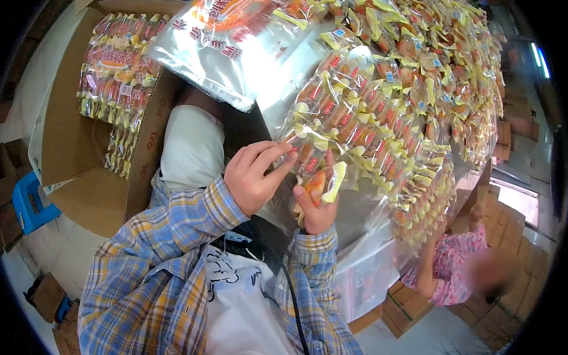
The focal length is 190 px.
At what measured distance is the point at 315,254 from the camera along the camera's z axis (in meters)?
0.321

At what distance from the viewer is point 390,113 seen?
0.344 meters

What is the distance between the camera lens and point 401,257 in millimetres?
635

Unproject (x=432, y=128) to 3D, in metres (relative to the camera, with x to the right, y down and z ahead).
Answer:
(0.491, -0.159, 0.464)

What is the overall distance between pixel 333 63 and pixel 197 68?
0.242 metres

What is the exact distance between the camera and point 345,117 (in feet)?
1.026

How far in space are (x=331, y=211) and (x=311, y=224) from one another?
0.048m

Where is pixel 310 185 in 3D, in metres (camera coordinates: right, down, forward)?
(0.040, 0.012, 0.288)

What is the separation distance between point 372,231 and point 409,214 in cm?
12.6

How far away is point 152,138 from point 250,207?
306 millimetres

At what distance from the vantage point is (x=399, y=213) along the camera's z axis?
46.6 centimetres

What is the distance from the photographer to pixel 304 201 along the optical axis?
289 millimetres

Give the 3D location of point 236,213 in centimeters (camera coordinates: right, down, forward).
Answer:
(-7.3, 5.6, 28.3)

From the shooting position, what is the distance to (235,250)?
36.7 centimetres

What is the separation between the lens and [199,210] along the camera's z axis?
283 millimetres

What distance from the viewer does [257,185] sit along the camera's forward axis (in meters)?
0.258
